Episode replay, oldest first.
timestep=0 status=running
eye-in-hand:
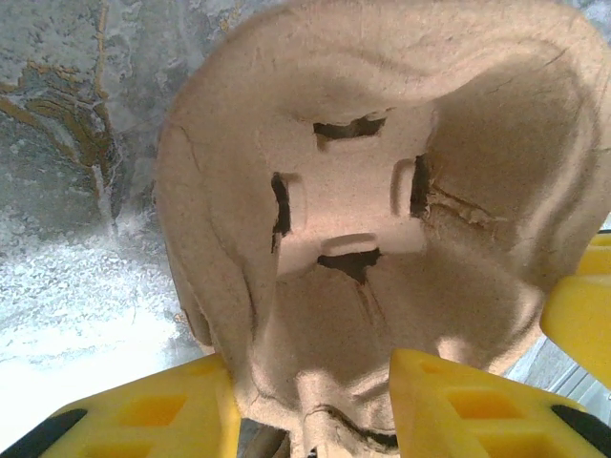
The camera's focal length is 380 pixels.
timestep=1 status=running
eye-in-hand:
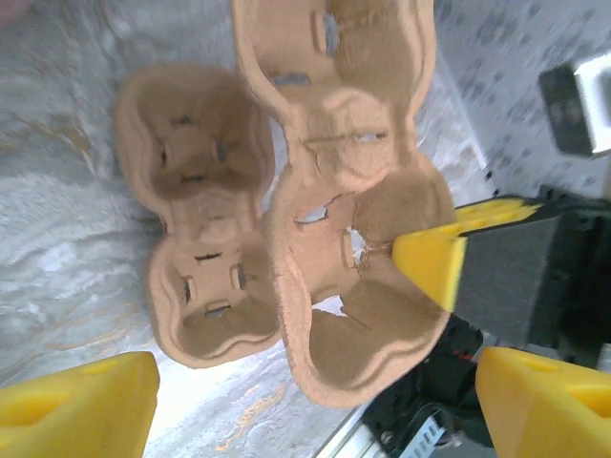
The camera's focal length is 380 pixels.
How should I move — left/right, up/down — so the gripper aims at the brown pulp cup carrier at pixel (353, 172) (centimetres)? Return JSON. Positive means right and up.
{"right_cm": 1.4, "up_cm": 3.0}
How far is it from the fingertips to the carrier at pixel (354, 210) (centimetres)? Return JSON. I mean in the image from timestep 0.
{"value_cm": 6.5}
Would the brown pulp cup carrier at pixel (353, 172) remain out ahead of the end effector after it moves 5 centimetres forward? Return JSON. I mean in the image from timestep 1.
{"value": true}
